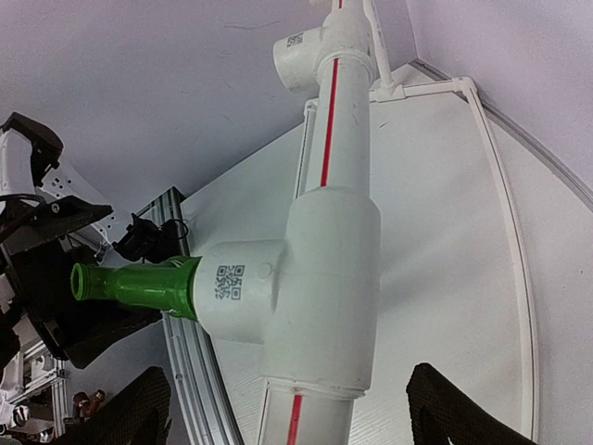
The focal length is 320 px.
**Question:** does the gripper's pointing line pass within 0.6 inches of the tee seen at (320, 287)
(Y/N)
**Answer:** N

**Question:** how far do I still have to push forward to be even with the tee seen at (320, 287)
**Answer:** About 1.2 centimeters along the axis.

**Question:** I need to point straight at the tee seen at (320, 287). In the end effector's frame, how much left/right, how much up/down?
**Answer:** You'd move 0.7 centimeters to the right and 3.0 centimeters up.

